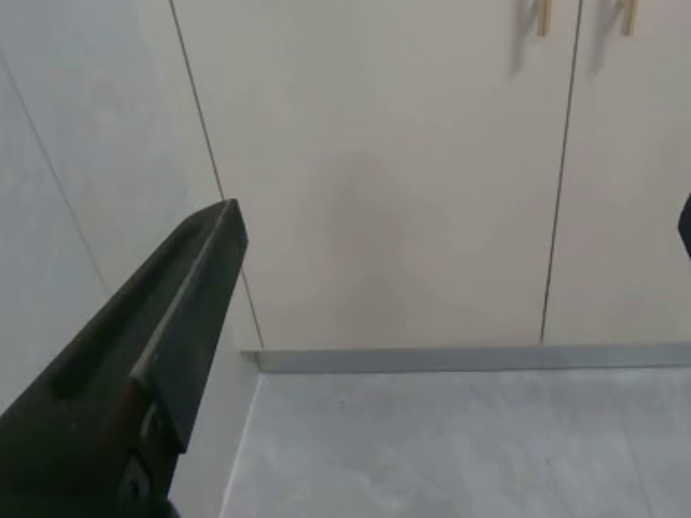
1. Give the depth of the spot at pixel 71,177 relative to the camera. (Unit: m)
0.477 m
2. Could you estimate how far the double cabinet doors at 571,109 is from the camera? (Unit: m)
0.594 m
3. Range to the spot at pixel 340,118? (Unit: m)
0.618 m
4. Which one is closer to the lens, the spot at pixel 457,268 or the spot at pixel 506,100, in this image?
the spot at pixel 506,100
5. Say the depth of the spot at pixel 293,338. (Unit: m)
0.820 m
